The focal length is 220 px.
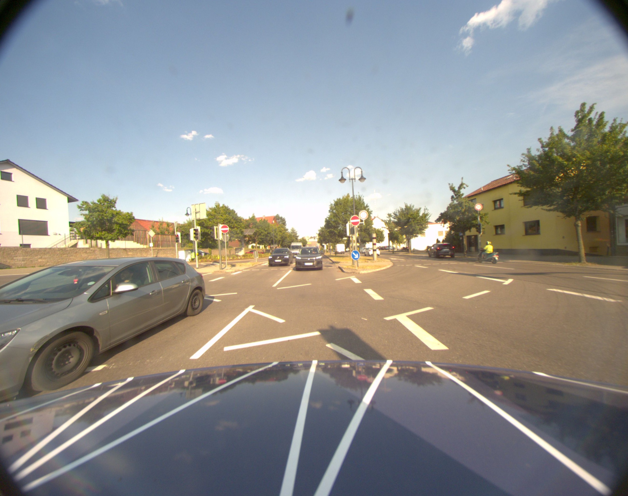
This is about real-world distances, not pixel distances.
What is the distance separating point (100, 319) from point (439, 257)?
83.6ft

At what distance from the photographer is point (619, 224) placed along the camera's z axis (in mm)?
14583

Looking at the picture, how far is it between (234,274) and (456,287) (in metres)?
12.4

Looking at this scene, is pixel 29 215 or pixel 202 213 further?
pixel 29 215

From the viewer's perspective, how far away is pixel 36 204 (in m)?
27.1

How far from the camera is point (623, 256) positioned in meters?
14.3

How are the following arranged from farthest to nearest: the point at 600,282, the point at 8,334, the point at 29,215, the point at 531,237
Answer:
the point at 29,215, the point at 531,237, the point at 600,282, the point at 8,334

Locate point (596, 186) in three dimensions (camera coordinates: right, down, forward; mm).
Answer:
(14784, -3381, 11594)

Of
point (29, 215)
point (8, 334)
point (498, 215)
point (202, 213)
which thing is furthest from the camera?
point (29, 215)

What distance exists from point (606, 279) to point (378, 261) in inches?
550

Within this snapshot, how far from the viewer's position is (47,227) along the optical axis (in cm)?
2802

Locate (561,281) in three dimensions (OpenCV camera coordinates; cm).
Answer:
(1006, 125, 902)

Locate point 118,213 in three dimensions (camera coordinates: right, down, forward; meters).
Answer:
(-18.74, -3.57, 21.05)

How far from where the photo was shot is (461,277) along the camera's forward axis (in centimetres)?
1076

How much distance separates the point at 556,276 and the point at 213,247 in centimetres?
5352

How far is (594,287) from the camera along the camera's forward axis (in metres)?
7.65

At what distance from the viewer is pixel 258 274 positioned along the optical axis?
14.9 meters

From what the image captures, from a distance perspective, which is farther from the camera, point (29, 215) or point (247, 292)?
point (29, 215)

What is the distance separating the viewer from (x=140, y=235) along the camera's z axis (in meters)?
37.0

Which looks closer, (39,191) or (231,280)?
(231,280)

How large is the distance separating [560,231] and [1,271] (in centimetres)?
4787

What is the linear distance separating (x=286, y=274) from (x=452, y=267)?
37.0ft

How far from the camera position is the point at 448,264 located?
58.5 feet
